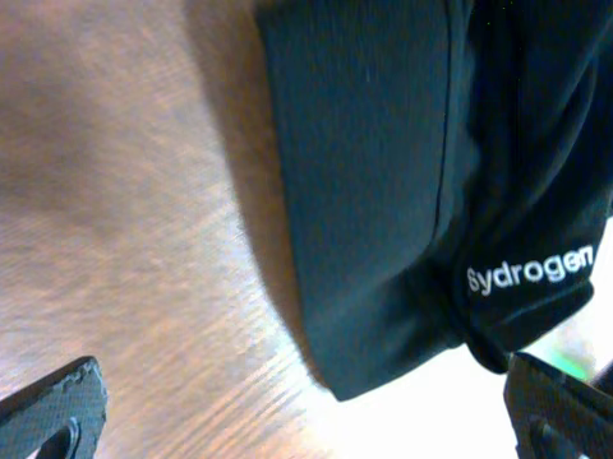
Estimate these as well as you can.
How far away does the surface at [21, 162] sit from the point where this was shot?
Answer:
about 9.6 cm
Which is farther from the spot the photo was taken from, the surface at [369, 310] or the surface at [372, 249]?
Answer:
the surface at [369, 310]
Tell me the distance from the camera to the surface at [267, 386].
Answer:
about 16.7 cm
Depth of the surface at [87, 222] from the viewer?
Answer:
about 10.9 cm
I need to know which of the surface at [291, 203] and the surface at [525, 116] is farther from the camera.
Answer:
the surface at [525, 116]
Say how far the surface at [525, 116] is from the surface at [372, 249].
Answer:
about 7.6 cm
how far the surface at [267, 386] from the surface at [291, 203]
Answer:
about 8.3 cm
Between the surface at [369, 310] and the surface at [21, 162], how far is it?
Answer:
about 13.3 cm
